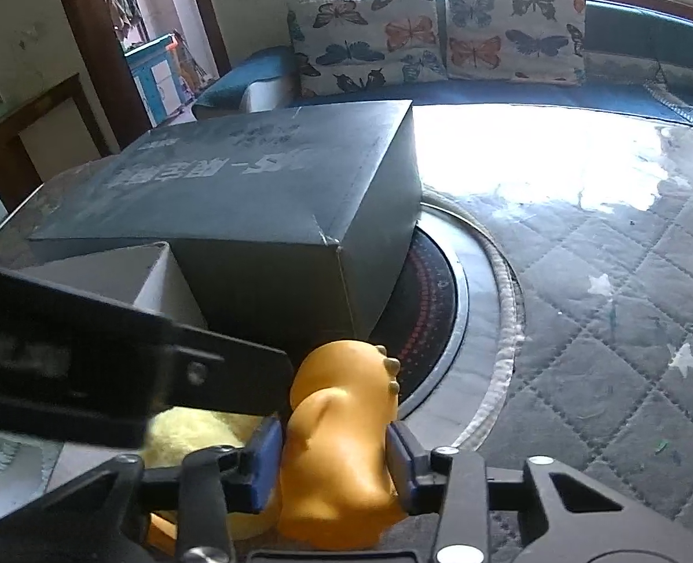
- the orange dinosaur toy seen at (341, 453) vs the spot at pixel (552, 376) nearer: the orange dinosaur toy seen at (341, 453)
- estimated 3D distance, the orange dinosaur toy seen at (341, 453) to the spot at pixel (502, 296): 0.154 meters
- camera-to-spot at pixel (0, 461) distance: 0.193 meters
